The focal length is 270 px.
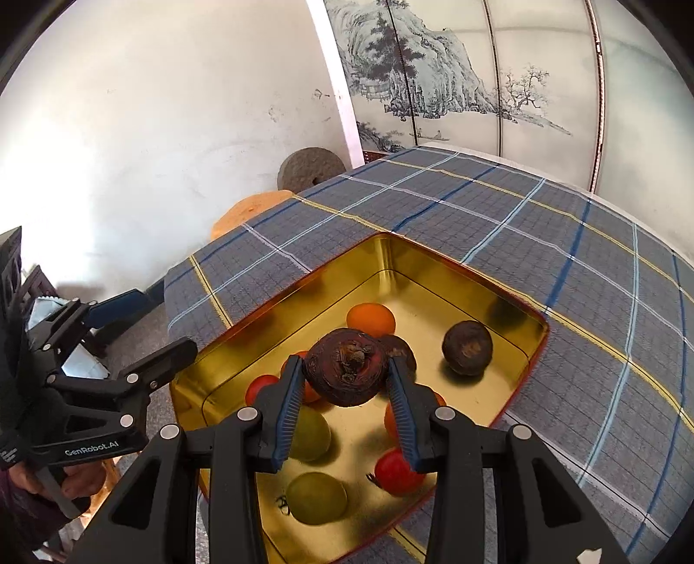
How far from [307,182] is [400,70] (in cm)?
87.8

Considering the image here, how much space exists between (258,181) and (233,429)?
165.1 centimetres

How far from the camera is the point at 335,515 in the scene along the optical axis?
0.362ft

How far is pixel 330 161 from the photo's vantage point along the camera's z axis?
1550mm

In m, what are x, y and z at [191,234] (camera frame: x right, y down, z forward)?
(-0.919, -0.364, 1.394)

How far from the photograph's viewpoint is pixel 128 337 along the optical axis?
1.29m

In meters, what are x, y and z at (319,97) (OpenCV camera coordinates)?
(-0.157, -1.252, 1.357)

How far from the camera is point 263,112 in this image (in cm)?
124.3

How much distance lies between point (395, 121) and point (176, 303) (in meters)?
1.44

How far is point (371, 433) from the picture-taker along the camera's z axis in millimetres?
168

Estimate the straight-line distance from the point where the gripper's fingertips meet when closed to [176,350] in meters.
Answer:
0.10

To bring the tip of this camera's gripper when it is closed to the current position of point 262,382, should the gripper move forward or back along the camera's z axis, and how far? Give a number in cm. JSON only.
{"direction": "forward", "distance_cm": 5.1}

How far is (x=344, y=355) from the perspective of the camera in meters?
0.10

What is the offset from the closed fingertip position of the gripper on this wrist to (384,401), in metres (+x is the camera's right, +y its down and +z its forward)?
(0.028, 0.042, 0.053)

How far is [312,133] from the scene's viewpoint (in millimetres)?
1479

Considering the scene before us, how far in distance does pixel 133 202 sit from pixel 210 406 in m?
1.51

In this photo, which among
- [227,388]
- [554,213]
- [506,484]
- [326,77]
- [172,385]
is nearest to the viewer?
[506,484]

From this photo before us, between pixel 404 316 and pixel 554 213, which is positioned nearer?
pixel 404 316

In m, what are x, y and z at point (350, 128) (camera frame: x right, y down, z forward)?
(0.040, -1.106, 1.538)

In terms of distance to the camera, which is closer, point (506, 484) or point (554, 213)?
point (506, 484)

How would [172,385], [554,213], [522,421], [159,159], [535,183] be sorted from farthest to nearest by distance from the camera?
[159,159] → [535,183] → [554,213] → [172,385] → [522,421]

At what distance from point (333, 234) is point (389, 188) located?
0.15 metres

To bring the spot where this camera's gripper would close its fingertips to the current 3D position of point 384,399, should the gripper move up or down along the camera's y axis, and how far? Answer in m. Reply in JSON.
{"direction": "down", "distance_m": 0.040}

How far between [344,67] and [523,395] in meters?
1.80

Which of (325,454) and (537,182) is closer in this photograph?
(325,454)

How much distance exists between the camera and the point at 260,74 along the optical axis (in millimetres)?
1088

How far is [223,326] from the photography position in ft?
0.90
